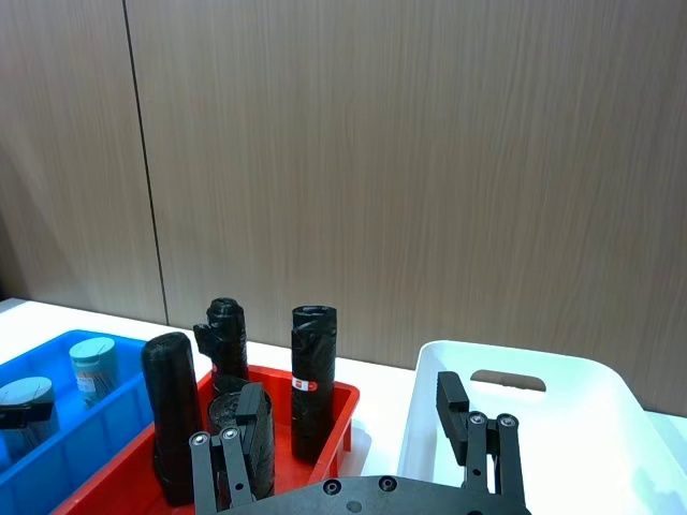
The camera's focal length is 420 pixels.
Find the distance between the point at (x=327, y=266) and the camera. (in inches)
The depth is 24.3 inches.
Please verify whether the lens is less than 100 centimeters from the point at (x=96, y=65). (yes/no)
yes
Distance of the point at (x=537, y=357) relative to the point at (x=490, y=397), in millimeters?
Looks like 71 millimeters.
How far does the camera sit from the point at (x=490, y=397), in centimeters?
Estimated at 47.5 centimeters.
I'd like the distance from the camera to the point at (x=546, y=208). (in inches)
Somewhere near 19.8 inches.
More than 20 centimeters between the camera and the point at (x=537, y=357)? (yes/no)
yes
